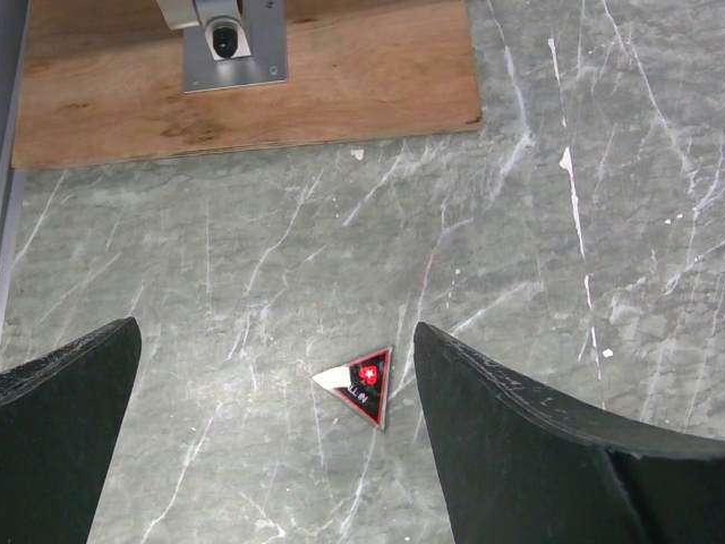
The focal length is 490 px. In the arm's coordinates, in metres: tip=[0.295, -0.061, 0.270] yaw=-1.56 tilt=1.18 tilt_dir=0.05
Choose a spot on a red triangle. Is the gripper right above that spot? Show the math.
Red triangle: at (361, 385)
Where the gripper would land: (315, 389)
Offset right in the image ≈ 0.037 m
Offset up in the image ≈ 0.003 m
Image right, in the arm's axes = (cos(yaw), sin(yaw)) = (cos(-1.56), sin(-1.56)) = (0.011, -1.000)
Image up, in the arm's axes = (-sin(yaw), cos(yaw)) = (1.000, 0.011)
Move = offset right × image right + offset up × image up = 0.037 × (0.011, -1.000) + 0.003 × (1.000, 0.011) = (0.003, -0.037) m
Target = tip + move = (0.295, -0.061) + (0.003, -0.037) = (0.298, -0.098) m
Distance to move = √(0.003² + (-0.037)²) = 0.037 m
Lined up (within 0.02 m)? 0.037 ≥ 0.02, so no
